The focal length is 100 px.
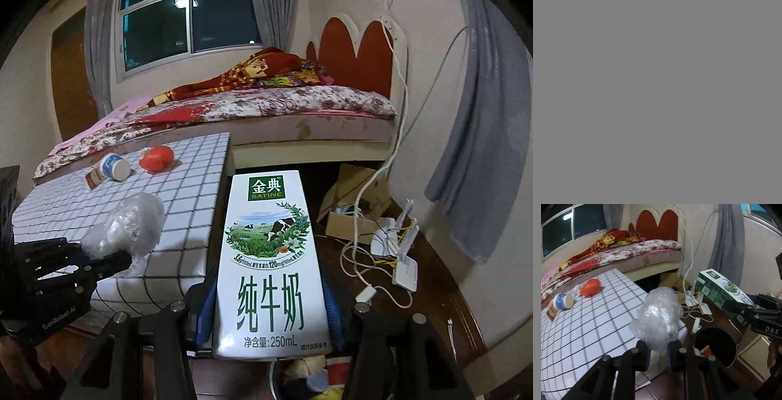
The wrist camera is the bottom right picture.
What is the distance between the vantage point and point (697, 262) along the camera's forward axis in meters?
0.870

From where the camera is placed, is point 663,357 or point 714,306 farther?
point 714,306

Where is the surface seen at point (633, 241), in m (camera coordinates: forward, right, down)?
(1.151, -0.392, -0.890)

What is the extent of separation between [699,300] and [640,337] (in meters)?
0.882

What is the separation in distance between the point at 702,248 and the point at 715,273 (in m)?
0.783

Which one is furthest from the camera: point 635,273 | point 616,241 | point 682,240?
point 616,241

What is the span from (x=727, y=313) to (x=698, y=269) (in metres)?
0.879

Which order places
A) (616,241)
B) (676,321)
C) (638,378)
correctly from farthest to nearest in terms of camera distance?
(616,241) → (638,378) → (676,321)

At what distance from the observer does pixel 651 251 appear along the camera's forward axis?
71.7 centimetres

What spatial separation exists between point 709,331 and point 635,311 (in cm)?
39.9

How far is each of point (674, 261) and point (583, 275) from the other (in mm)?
800

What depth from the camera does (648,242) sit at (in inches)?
28.06

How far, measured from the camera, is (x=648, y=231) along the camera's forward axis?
3.597ft

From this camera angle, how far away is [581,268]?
42.0 cm

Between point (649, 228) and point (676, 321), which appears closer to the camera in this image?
point (676, 321)

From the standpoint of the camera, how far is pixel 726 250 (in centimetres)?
46.5

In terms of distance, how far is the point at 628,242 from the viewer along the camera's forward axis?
1.117 meters

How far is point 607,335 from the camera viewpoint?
170 millimetres

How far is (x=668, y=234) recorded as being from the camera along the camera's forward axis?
0.893 meters

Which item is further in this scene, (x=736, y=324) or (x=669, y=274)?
(x=669, y=274)

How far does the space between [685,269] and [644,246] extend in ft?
1.774

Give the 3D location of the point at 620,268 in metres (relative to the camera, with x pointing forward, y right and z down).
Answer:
(0.593, -0.279, -0.237)

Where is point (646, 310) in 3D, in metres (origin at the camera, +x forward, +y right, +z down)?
(0.107, -0.016, 0.009)
